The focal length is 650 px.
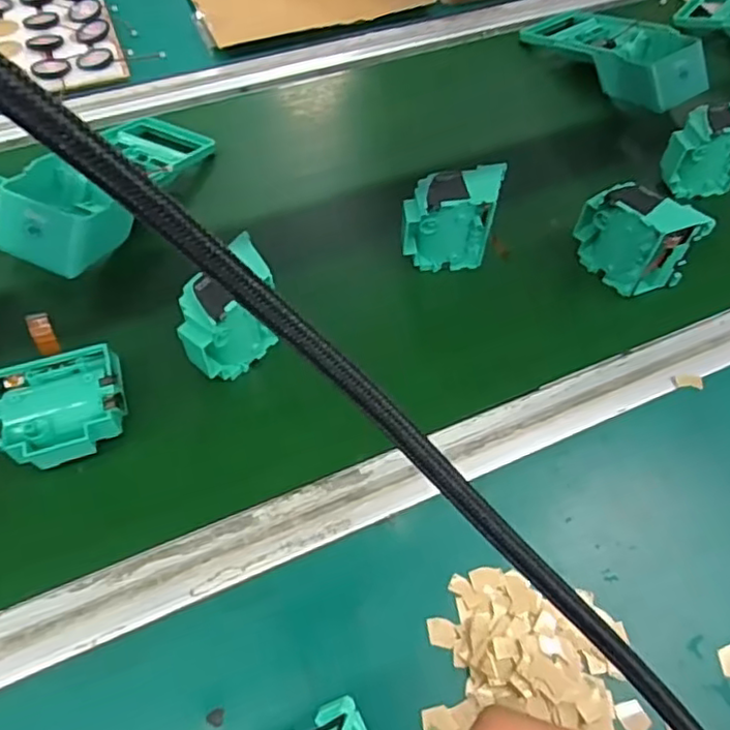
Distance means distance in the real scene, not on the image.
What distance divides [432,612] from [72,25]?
659 mm

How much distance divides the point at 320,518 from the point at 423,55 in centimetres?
51.4

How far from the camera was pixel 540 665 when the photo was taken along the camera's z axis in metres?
0.36

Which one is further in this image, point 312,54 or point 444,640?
point 312,54

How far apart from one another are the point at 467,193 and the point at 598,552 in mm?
252

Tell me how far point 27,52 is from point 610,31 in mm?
592

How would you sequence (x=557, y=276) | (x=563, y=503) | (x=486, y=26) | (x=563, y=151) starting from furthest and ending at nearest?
(x=486, y=26), (x=563, y=151), (x=557, y=276), (x=563, y=503)

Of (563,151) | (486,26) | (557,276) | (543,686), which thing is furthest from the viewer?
(486,26)

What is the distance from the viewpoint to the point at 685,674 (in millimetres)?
364

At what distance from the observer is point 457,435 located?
0.43 m

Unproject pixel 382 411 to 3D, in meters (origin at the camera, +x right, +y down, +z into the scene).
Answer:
(0.003, 0.009, 0.127)

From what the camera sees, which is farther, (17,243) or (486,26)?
(486,26)

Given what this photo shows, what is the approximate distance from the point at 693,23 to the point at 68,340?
716 millimetres

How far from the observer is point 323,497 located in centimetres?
41.0

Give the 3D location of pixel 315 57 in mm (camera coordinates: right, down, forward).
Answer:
(-51, -320, 663)

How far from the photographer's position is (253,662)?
0.36 metres

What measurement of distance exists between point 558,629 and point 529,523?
6.3 cm

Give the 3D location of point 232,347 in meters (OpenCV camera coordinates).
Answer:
(-0.089, -0.012, 0.436)

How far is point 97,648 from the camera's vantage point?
362 mm

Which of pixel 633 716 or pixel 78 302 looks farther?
pixel 78 302

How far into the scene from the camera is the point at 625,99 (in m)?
0.62

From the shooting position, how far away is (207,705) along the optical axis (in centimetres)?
35.0

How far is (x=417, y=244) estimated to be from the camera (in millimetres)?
497
